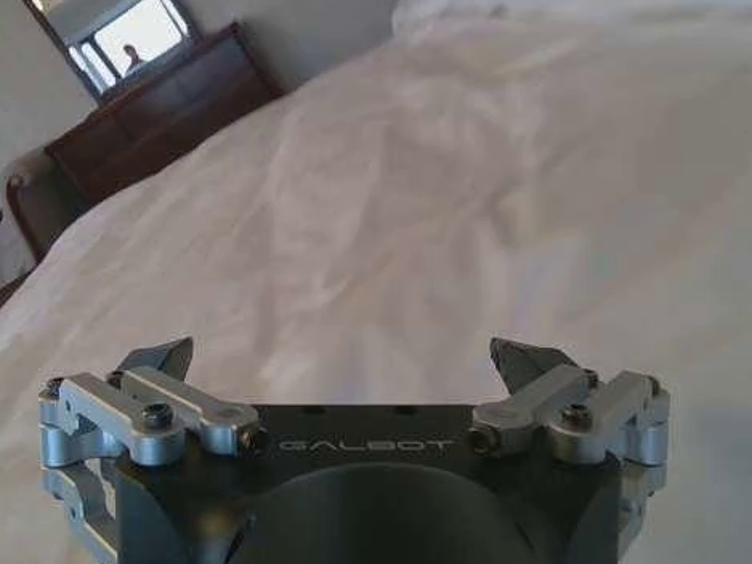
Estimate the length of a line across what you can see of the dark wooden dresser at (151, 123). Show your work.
Physical size ≈ 111.6 cm
Edges: (67, 176), (254, 60)
Size in pixels = √((254 − 67)² + (176 − 60)²) = 220 px
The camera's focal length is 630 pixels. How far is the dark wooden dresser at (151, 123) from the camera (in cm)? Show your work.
Depth = focal length × physical size ÷ size in pixels = 630 × 111.6 ÷ 220 = 319.6 cm
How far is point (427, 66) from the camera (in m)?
0.855
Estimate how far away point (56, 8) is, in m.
3.363
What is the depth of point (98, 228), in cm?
127.9
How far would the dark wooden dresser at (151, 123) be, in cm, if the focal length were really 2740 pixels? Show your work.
Depth = focal length × physical size ÷ size in pixels = 2740 × 111.6 ÷ 220 = 1389.9 cm
